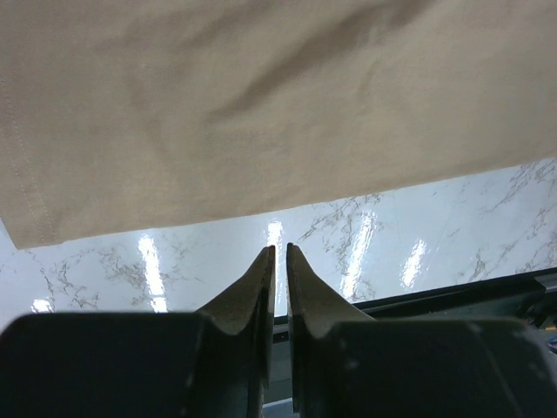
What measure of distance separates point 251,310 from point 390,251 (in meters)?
0.25

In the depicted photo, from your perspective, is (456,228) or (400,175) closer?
(400,175)

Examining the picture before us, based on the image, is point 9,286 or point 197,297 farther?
point 197,297

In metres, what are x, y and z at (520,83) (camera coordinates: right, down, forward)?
(0.163, -0.088, 0.233)

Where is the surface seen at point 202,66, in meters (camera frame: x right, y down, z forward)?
(-0.042, -0.074, 0.176)

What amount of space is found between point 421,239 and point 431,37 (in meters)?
0.17

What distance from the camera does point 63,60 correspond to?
158 millimetres

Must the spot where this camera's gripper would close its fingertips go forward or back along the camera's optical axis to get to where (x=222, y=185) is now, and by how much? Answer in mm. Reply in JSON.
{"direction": "forward", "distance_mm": 70}

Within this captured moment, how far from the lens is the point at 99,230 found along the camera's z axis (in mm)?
214

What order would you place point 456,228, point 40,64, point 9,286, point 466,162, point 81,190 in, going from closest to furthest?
point 40,64, point 81,190, point 9,286, point 466,162, point 456,228

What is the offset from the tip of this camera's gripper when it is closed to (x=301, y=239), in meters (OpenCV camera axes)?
(0.016, 0.005, 0.119)

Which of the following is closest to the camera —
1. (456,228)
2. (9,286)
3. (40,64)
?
(40,64)

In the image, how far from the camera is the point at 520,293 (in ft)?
1.38

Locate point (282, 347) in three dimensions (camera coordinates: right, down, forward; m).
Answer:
(-0.001, 0.139, 0.344)

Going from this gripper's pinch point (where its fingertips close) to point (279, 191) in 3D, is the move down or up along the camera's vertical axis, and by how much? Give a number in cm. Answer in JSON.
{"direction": "up", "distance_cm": 3.2}

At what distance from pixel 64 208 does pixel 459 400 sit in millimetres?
223

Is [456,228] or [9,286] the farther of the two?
[456,228]

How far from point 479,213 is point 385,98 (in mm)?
166

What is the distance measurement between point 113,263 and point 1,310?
0.08m

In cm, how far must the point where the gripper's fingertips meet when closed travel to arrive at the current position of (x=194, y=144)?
9.0

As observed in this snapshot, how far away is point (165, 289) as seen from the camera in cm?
26.1

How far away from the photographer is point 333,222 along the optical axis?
10.49 inches

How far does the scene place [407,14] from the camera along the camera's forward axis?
0.607 feet

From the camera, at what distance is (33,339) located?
1.28 inches

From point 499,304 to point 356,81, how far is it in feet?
1.21

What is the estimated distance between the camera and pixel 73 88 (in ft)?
0.54

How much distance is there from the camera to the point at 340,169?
0.776ft
